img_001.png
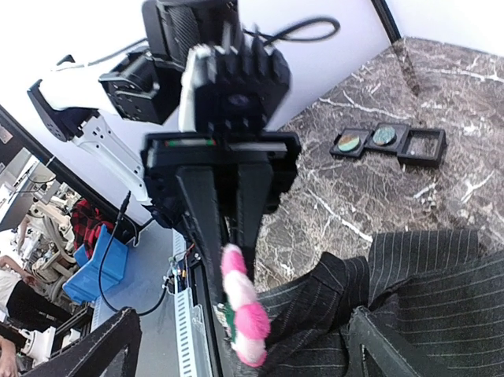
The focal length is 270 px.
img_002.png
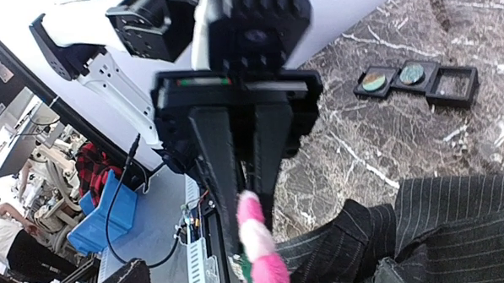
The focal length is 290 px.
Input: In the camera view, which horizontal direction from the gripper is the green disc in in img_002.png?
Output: right
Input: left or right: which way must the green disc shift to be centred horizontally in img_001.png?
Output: left
